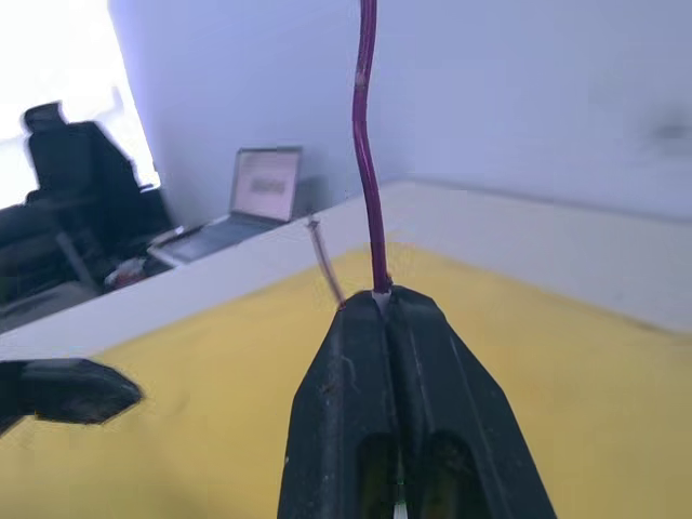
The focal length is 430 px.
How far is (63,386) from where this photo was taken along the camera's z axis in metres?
0.17

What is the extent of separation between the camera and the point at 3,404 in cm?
18.4

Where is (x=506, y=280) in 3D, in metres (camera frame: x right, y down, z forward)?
(0.165, 0.025, 0.433)

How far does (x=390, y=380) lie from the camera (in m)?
0.07

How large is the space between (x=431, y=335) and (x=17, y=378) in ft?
0.63

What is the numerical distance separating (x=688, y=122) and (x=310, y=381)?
24.32 inches

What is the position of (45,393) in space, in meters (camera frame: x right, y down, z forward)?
(-0.127, 0.058, 0.176)

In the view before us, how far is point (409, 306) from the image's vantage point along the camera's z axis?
8.4 cm

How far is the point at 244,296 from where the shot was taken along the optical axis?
50.3 centimetres

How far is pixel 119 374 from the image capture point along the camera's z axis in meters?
0.18

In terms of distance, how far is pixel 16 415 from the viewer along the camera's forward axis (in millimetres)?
188

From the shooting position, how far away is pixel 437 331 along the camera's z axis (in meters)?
0.08

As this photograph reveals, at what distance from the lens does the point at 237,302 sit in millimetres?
495

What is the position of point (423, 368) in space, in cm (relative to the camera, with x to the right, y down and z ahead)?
(1.2, 1.8, 6.7)
